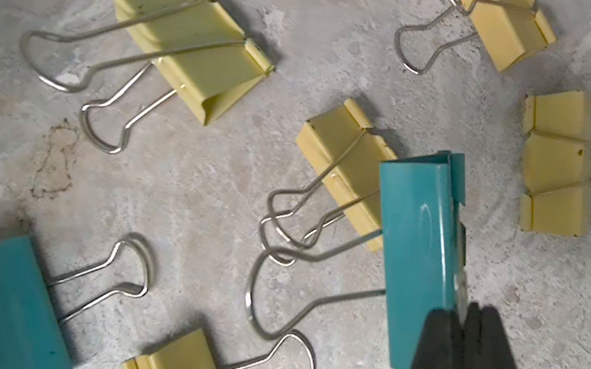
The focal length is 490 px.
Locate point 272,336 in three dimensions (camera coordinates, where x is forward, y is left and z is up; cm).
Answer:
(20.0, 0.5, -5.2)

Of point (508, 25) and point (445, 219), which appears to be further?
point (508, 25)

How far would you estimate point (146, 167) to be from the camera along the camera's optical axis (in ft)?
0.701

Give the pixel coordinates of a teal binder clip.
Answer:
(417, 245)

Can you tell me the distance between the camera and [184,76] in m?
0.192

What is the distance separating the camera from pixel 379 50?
0.195m

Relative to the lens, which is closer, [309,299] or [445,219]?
[445,219]

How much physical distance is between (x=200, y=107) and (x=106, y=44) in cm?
5.2

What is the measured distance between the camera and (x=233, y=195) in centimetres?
20.5

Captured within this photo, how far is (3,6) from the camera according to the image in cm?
22.8

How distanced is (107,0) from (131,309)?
0.112 meters

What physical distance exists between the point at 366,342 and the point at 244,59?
112 millimetres

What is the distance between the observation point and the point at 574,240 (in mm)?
175

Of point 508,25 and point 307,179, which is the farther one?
point 307,179

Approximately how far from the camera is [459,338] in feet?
0.269

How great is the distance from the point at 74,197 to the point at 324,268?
0.315 feet

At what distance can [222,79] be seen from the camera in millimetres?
195

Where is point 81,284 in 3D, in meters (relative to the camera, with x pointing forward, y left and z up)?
(0.217, 0.072, -0.032)
